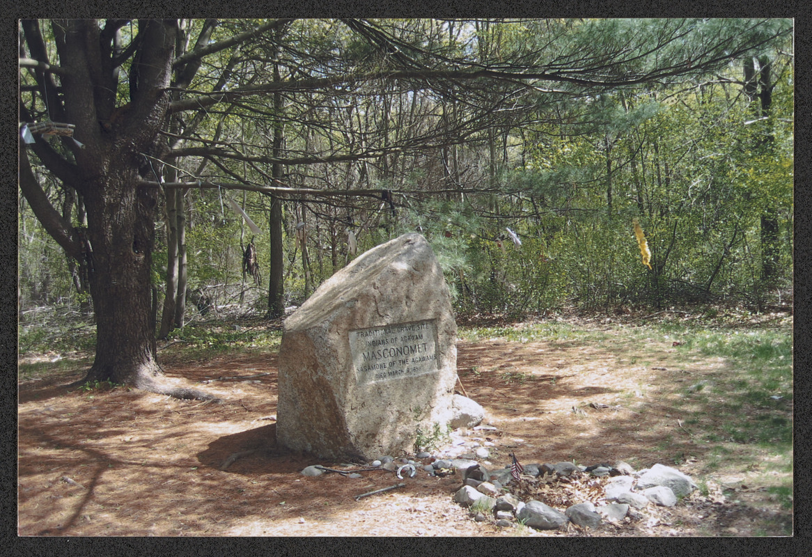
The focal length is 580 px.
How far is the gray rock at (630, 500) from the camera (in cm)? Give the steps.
Opposite edges: (607, 495), (646, 506)
Real size ≈ 19.6 cm
Apparent size = √((646 − 607)² + (506 − 495)²) = 41 px
Distance from the camera = focal length × real size ÷ apparent size = 580 × 19.6 ÷ 41 = 277.3 cm
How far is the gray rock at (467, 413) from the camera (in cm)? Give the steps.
Opposite edges: (455, 393), (455, 429)
Real size ≈ 25.8 cm
Apparent size = 429 − 393 = 36 px
Distance from the camera = focal length × real size ÷ apparent size = 580 × 25.8 ÷ 36 = 415.7 cm
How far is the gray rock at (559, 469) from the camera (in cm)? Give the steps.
Opposite edges: (538, 470), (580, 468)
Real size ≈ 23.0 cm
Apparent size = √((580 − 538)² + (470 − 468)²) = 42 px
Distance from the camera = focal length × real size ÷ apparent size = 580 × 23.0 ÷ 42 = 317.6 cm
